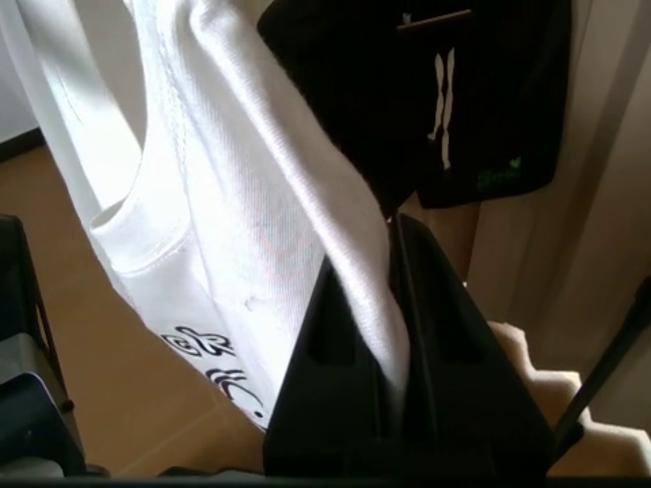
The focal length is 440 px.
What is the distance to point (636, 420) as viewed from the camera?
99.5 cm

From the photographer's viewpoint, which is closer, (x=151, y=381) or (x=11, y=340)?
(x=11, y=340)

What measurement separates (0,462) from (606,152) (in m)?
0.875

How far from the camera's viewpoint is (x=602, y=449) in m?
1.027

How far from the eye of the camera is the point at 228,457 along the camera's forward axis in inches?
45.12

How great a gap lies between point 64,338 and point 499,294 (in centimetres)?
137.6

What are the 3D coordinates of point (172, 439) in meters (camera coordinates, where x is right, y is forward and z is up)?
(-0.413, 1.192, -0.533)

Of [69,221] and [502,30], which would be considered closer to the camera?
[502,30]

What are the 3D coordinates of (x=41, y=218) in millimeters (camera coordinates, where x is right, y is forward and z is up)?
(-1188, 1866, 104)

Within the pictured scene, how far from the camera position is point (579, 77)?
66.4cm

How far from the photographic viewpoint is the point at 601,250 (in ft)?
2.656

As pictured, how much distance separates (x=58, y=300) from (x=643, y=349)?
1.739 metres

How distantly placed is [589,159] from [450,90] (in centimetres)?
28.3

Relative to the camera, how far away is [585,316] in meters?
0.942

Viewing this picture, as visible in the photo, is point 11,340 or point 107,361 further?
point 107,361

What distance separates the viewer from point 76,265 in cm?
167.0

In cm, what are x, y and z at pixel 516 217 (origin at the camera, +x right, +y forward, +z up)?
(43.6, 97.5, 5.9)

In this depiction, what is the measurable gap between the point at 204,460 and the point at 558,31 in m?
1.221

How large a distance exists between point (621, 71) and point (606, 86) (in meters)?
0.033

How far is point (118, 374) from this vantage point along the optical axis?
1.347 metres

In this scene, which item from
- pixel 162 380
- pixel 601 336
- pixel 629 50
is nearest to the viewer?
pixel 629 50

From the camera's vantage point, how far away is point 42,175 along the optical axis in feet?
6.773

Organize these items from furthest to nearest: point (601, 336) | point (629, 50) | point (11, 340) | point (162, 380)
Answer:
point (162, 380)
point (601, 336)
point (629, 50)
point (11, 340)
